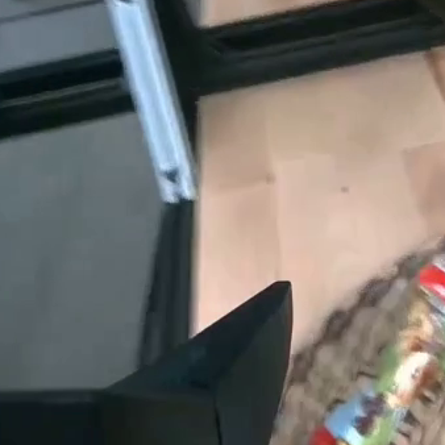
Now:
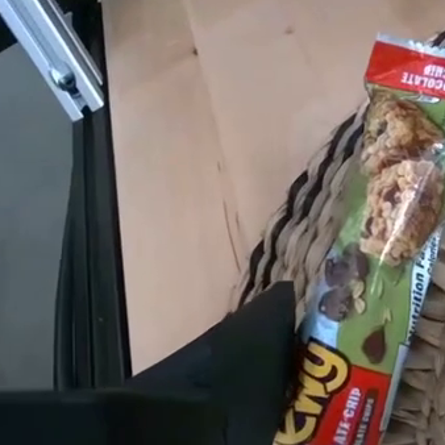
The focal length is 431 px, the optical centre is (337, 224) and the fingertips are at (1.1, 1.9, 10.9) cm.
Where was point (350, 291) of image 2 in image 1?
[372, 422]
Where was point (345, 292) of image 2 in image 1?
[370, 421]
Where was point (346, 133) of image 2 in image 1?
[373, 289]
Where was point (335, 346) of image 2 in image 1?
out of view
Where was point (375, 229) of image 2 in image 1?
[399, 392]
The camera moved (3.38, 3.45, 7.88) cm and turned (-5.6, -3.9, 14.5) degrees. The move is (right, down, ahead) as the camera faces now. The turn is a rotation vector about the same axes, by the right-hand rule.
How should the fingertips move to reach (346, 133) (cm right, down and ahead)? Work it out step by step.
Same point in image 1: (373, 289)
Lens distortion: small
With the camera's turn undone = (373, 289) rotated by (5.6, 3.9, -14.5) degrees = (412, 232)
Shift in y = 232 - 133 = 99 px
Pixels from centre = 232 - 224 = 8 px
Depth = (focal length * move down - pixels from centre * move ahead) / shift = (431 * 3.45 - 8 * 7.88) / 99 = (1486.95 - 63.04) / 99 = 1423.91 / 99 = 14.4 cm
Right of the camera = (x - centre x) * depth / focal length = (346 - 337) * 14.4 / 431 = 0.3 cm
Down from the camera = (y - centre y) * depth / focal length = (133 - 224) * 14.4 / 431 = -3.0 cm
From the fingertips = (right, down, depth) - fingertips = (0.3, -3.0, 14.4) - (1.1, 1.9, 10.9) = (-0.8, -4.9, 3.5) cm
Between the fingers? no
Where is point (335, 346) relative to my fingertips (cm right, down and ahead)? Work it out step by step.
Same point in image 1: out of view, so can't triangulate
Estimated depth: about 9.2 cm
Right of the camera = (x - centre x) * depth / focal length = (335 - 337) * 9.2 / 431 = 0.0 cm
Down from the camera = (y - centre y) * depth / focal length = (346 - 224) * 9.2 / 431 = 2.6 cm
From the fingertips = (right, down, depth) - fingertips = (0.0, 2.6, 9.2) - (1.1, 1.9, 10.9) = (-1.1, 0.7, -1.7) cm
Between the fingers? yes
